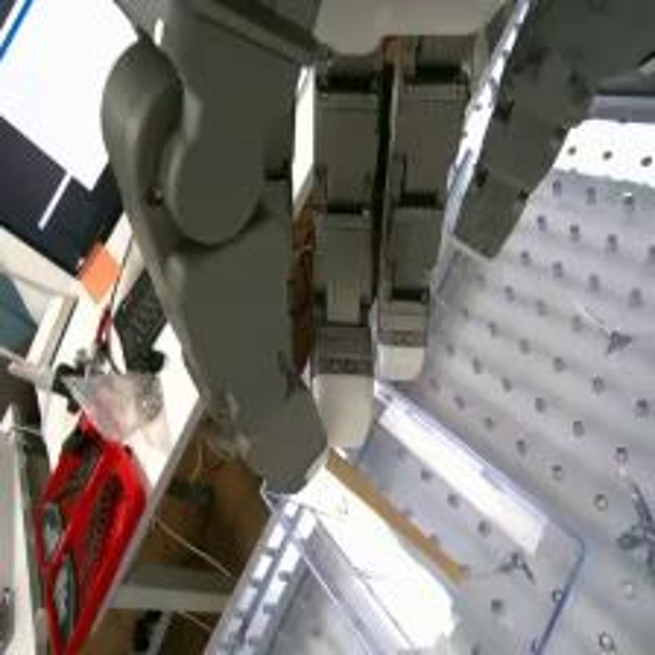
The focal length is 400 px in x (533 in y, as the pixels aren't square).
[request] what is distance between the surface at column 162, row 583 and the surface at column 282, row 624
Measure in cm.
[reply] 46 centimetres
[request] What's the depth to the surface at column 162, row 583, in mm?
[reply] 684 millimetres
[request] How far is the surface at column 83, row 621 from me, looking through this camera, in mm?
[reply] 566 millimetres
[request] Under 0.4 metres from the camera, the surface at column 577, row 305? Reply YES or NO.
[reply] YES
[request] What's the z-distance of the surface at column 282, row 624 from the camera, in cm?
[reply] 33 centimetres
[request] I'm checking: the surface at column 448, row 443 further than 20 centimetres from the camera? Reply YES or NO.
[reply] YES
